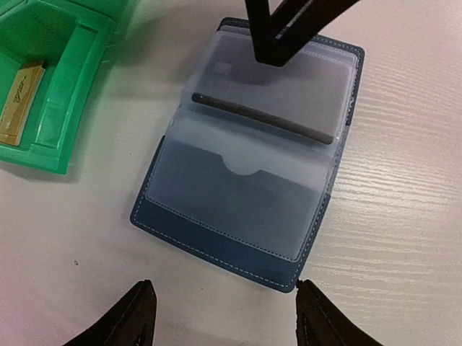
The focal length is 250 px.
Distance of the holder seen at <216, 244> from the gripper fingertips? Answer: 0.039 meters
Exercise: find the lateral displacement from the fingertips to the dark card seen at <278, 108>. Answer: 0.031 meters to the right
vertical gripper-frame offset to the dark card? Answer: 0.061 meters up
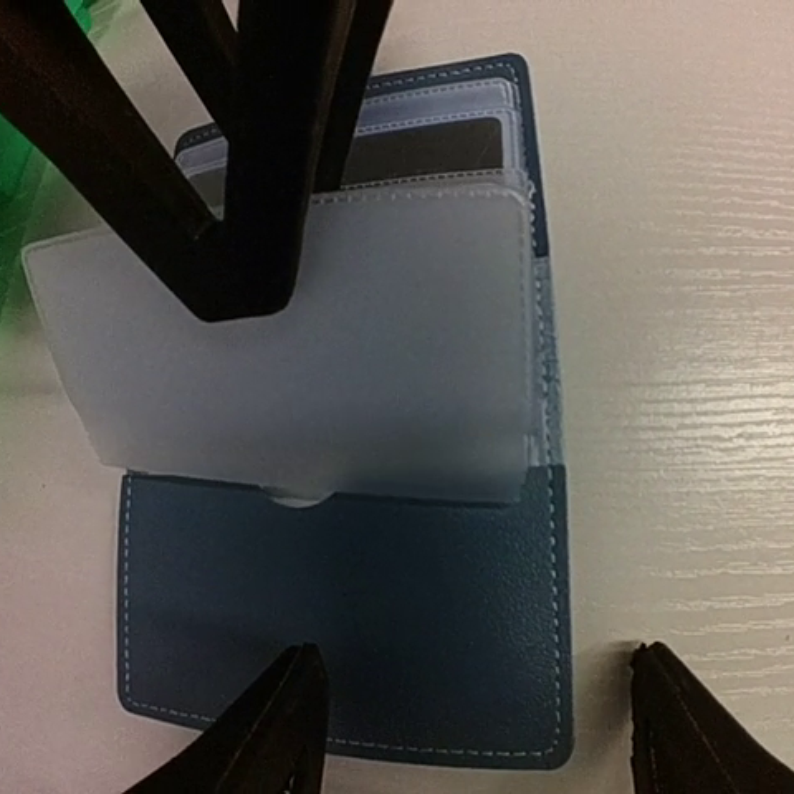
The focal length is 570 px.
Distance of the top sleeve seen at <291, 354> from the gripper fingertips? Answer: 0.065 meters
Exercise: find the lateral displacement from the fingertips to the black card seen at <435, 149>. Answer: 0.009 meters to the left
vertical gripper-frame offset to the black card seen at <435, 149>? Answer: 0.085 meters up
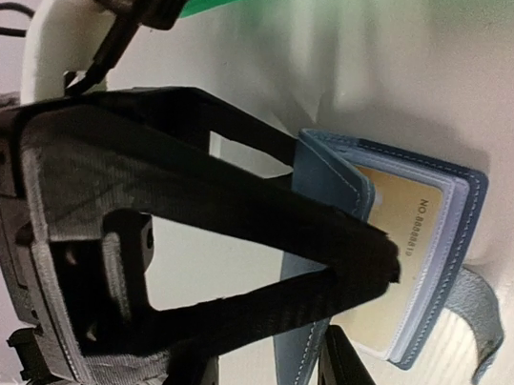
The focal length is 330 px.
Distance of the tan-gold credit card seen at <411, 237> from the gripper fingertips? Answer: 0.075 meters
